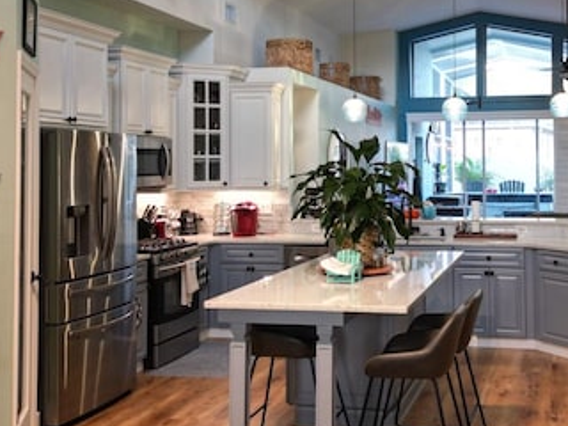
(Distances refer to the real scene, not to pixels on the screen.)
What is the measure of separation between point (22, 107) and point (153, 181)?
8.18ft

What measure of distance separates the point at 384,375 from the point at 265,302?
2.05 ft

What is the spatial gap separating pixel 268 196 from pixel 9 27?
4.08 metres

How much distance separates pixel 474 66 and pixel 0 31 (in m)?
9.00

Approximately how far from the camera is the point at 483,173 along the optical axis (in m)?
11.2

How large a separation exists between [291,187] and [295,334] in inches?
140

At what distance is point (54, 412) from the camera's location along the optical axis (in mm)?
4389

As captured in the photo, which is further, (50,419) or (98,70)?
(98,70)

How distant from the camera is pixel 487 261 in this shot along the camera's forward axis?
229 inches

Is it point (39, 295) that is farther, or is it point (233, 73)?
point (233, 73)

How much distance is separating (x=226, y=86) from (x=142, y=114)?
1.07 metres

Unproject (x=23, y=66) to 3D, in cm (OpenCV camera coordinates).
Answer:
(-123, -71, 361)

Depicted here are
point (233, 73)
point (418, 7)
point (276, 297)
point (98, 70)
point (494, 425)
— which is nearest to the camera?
point (276, 297)

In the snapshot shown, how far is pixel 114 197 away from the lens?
4779 mm

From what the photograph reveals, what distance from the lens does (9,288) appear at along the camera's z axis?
3518 millimetres

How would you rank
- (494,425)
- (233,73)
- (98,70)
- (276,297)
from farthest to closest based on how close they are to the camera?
(233,73), (98,70), (494,425), (276,297)

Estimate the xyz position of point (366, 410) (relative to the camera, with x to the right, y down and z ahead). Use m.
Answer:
(0.48, 1.11, 4.17)

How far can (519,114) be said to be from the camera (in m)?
10.8

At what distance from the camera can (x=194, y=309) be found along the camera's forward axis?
621 cm

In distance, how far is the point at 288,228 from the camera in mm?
7213

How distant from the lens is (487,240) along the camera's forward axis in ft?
19.7

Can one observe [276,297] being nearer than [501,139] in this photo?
Yes

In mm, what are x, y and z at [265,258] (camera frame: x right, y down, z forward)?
(-149, 390, 6520)
